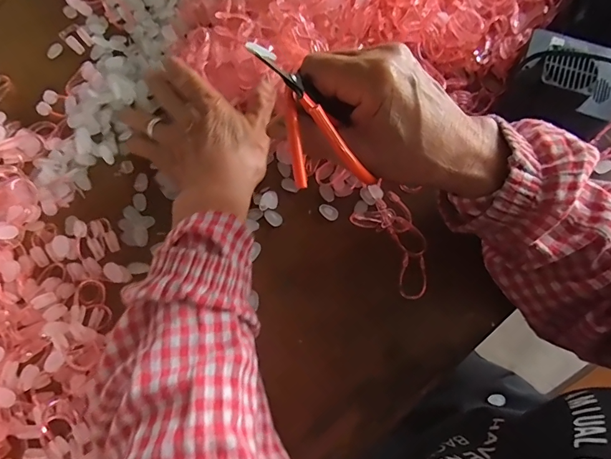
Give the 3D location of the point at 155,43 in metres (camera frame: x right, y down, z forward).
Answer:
(-0.147, -0.182, 0.405)

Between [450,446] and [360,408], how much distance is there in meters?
0.071

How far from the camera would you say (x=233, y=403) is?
0.216 meters

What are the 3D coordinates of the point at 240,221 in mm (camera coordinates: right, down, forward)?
(-45, -5, 287)

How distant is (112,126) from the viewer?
0.376 m

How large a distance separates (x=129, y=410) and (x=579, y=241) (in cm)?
28.1

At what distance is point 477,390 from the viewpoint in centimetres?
41.3

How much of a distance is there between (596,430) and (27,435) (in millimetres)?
357

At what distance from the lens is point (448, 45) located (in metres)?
0.372

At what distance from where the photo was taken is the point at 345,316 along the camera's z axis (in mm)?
323

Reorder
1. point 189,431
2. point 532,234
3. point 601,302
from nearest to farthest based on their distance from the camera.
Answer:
point 189,431, point 532,234, point 601,302

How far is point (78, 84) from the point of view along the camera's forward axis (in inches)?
15.37

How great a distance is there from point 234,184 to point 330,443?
0.642 feet

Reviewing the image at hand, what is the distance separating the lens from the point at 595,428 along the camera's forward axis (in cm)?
21.9

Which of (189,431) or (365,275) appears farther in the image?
(365,275)

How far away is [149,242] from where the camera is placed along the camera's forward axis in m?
0.347

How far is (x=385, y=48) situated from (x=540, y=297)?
20.0cm

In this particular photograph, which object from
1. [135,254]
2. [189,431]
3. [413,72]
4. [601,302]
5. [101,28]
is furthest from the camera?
[101,28]

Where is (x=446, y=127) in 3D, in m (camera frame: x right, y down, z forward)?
(0.080, -0.058, 0.235)

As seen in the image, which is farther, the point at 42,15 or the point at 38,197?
the point at 42,15

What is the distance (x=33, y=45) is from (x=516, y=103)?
46.8 centimetres

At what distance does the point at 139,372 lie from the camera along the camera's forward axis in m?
0.219

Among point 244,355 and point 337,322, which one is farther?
point 337,322
